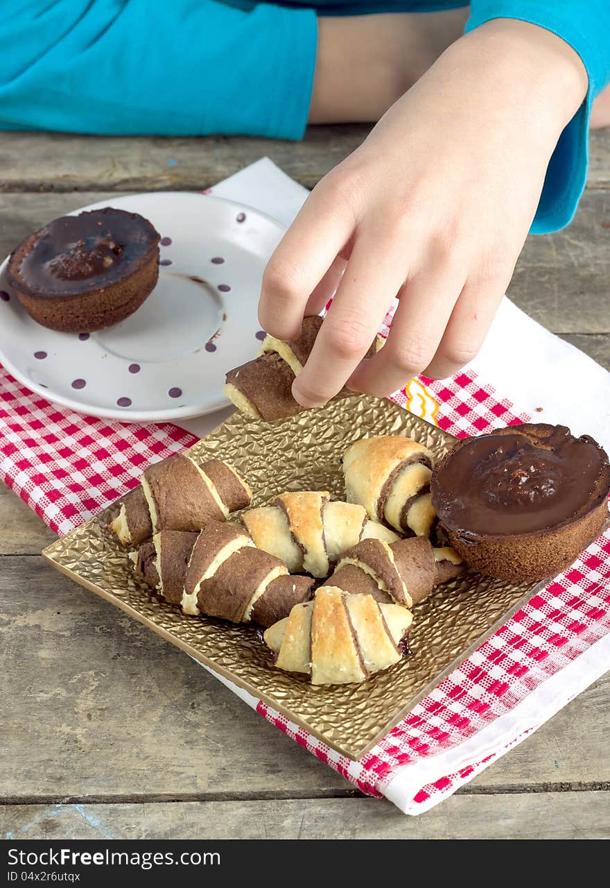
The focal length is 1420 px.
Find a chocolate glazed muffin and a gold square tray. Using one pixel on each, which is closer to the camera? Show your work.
Chocolate glazed muffin: at (86, 269), depth ≈ 65.8 cm
Gold square tray: at (241, 644), depth ≈ 52.7 cm
Compare the depths: 52.7 < 65.8
Closer: gold square tray
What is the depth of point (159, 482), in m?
0.561
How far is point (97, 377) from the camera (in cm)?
66.9
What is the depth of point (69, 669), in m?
0.557
